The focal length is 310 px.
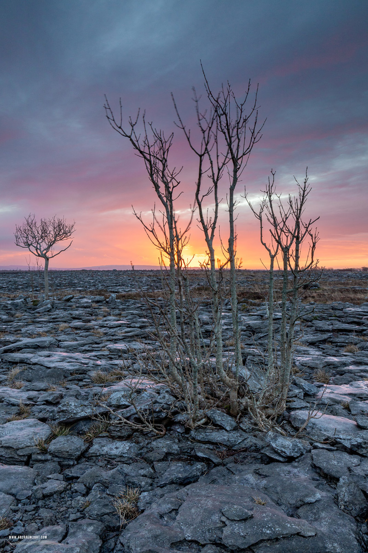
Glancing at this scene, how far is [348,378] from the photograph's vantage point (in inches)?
271

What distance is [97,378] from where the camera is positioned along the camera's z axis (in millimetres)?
6859

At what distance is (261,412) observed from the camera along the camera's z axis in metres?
4.49

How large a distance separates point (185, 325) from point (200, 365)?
5.28 metres

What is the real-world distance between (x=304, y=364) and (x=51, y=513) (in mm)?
6647

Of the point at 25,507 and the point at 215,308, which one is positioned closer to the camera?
the point at 25,507

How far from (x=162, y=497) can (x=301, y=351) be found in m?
7.14

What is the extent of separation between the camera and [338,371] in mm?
7492

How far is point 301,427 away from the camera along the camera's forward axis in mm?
4238

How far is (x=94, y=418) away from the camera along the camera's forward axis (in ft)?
15.3

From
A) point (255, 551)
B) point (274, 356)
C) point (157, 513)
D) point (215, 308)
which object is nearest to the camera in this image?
point (255, 551)

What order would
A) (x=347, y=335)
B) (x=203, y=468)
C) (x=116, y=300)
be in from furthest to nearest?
1. (x=116, y=300)
2. (x=347, y=335)
3. (x=203, y=468)

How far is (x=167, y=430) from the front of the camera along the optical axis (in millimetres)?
4730

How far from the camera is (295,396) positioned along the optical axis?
18.9ft

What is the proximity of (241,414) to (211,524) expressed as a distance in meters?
2.28

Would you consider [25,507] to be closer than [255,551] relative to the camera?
No

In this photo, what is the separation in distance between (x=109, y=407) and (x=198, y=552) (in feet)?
8.99

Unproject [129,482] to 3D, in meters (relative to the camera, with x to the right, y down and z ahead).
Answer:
(-0.62, 2.35, 3.59)

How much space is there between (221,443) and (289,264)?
264 centimetres

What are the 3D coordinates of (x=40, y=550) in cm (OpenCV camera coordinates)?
(-116, 221, 254)

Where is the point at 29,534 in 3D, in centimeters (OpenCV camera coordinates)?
(-138, 231, 281)

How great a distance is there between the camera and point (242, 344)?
32.0 feet

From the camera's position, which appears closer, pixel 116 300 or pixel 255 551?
pixel 255 551
